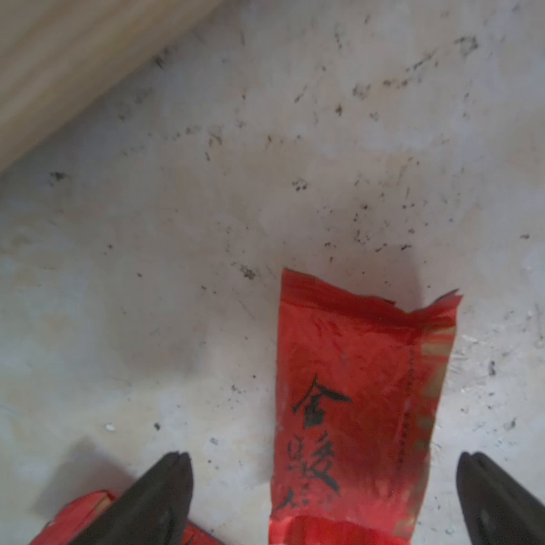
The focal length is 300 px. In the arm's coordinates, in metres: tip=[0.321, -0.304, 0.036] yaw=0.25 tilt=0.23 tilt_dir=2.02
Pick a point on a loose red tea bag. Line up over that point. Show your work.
Loose red tea bag: pixel (359, 401)
Spot straight below the gripper: (315, 461)
Error right in the picture ≈ 0.013 m
Error up in the picture ≈ 0.026 m
Picture right, in the arm's axes = (cos(yaw), sin(yaw)) = (cos(0.25), sin(0.25)) = (0.969, 0.247)
Picture up, in the arm's axes = (-sin(yaw), cos(yaw)) = (-0.247, 0.969)
Move = error right × picture right + error up × picture up = 0.013 × (0.969, 0.247) + 0.026 × (-0.247, 0.969) = (0.006, 0.028) m
Goal = tip + move = (0.321, -0.304) + (0.006, 0.028) = (0.327, -0.276) m
Distance to move = √(0.006² + 0.028²) = 0.029 m
Already lined up (within 0.02 m)? 0.029 ≥ 0.02, so no
